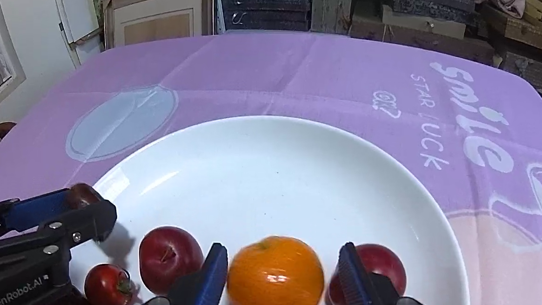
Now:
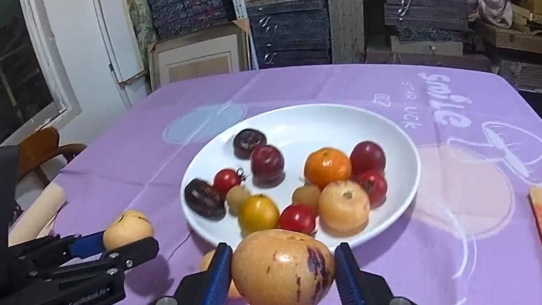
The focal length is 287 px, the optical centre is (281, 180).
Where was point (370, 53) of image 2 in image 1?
[356, 21]
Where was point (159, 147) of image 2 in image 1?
[57, 162]
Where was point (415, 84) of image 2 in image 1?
[429, 80]
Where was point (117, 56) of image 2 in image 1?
[69, 14]
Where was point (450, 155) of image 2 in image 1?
[494, 236]
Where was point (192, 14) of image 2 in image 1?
out of view
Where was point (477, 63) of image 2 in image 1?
[478, 49]
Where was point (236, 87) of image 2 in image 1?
[177, 62]
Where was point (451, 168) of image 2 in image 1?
[495, 265]
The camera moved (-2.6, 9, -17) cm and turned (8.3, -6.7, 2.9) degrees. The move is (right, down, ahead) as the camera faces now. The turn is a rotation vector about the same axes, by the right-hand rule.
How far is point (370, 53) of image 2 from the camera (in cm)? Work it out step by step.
Same point in image 1: (356, 21)
Lens distortion: too large to triangulate
Depth by eye ≈ 121.0 cm
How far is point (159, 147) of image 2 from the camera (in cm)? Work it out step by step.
Same point in image 1: (57, 162)
Lens distortion: too large to triangulate
Depth by eye ≈ 47.0 cm
